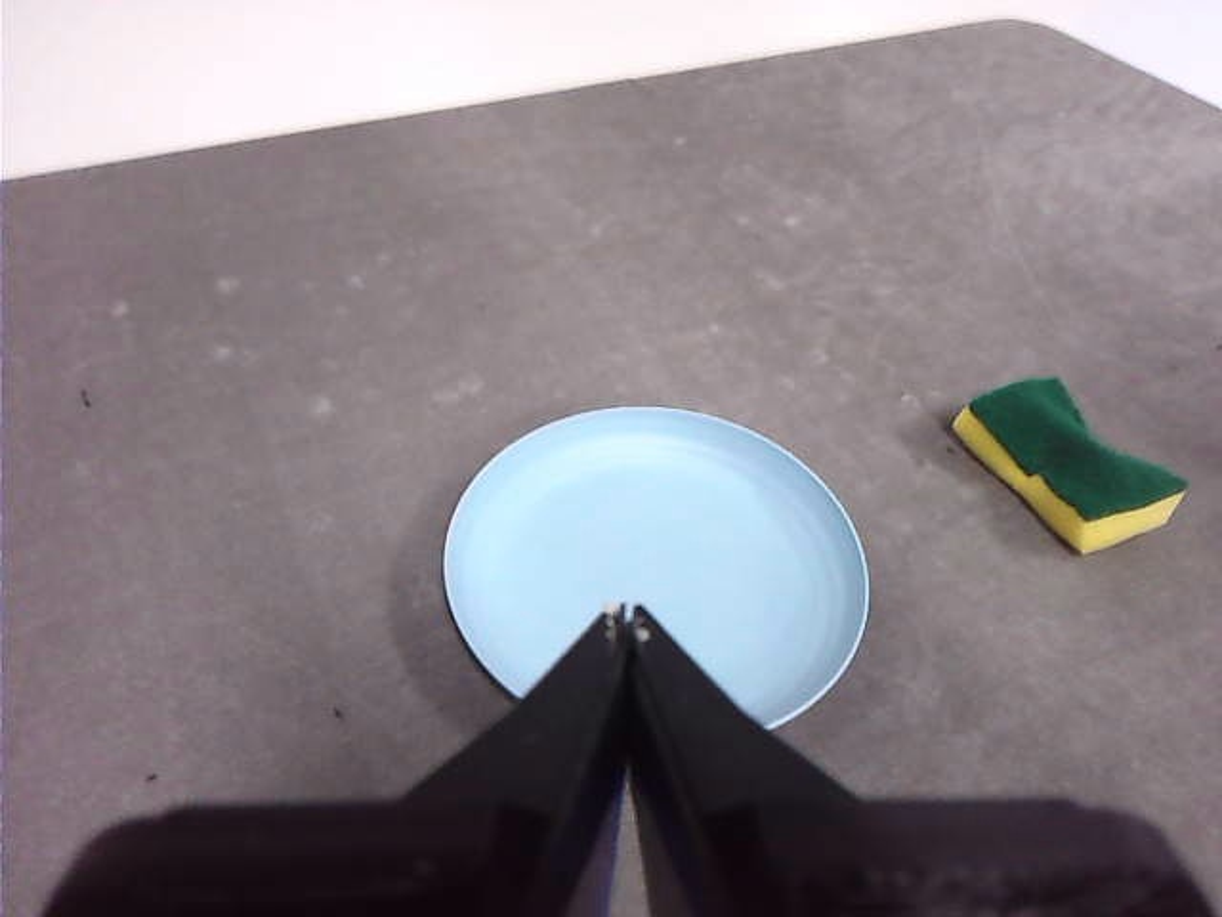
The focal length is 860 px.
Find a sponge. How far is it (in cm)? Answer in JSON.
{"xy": [1066, 463], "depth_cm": 47.5}
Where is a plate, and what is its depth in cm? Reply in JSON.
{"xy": [659, 551], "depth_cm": 44.3}
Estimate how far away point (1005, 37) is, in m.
1.016
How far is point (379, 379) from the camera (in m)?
0.530
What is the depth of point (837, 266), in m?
0.650
